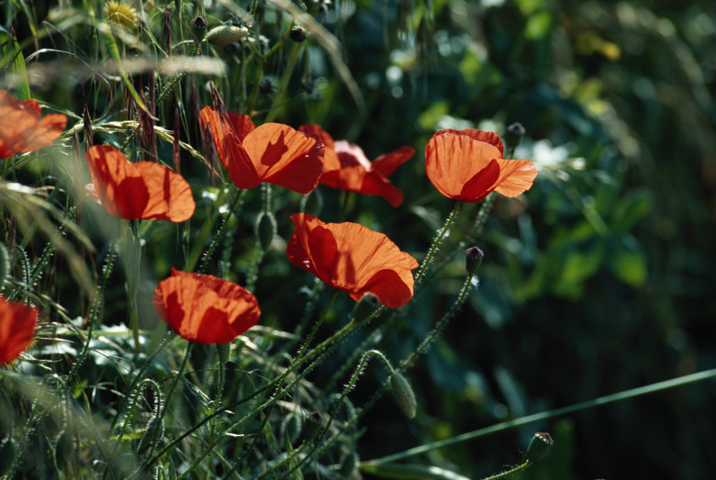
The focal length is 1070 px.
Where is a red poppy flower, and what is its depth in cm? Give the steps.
Position in the image: (352, 259)
Edge pixels: (294, 233), (412, 286)
Size in pixels = sqrt((412 - 294)**2 + (286 - 233)**2) = 129 px
Physical size ~ 5.3 cm
Distance from the camera = focal length * physical size / size in pixels = 1070 * 5.3 / 129 = 44.0 cm
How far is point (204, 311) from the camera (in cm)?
39.7
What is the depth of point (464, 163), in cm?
45.0
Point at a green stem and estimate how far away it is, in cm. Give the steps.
Position in the image: (220, 231)
Edge pixels: (199, 273), (241, 190)
Size in pixels = sqrt((241 - 199)**2 + (273 - 190)**2) = 93 px
Physical size ~ 3.7 cm
Distance from the camera = focal length * physical size / size in pixels = 1070 * 3.7 / 93 = 42.6 cm
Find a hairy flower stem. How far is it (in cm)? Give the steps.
Position in the image: (276, 382)
Edge pixels: (142, 470), (385, 308)
Size in pixels = sqrt((385 - 142)**2 + (470 - 308)**2) = 292 px
Physical size ~ 12.1 cm
Distance from the camera = focal length * physical size / size in pixels = 1070 * 12.1 / 292 = 44.3 cm
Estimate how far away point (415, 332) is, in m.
0.71
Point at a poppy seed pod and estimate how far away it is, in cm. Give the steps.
Position in the image: (403, 394)
Edge pixels: (393, 372), (413, 418)
Size in pixels = sqrt((413 - 393)**2 + (418 - 372)**2) = 50 px
Physical size ~ 2.2 cm
Distance from the camera = focal length * physical size / size in pixels = 1070 * 2.2 / 50 = 47.1 cm
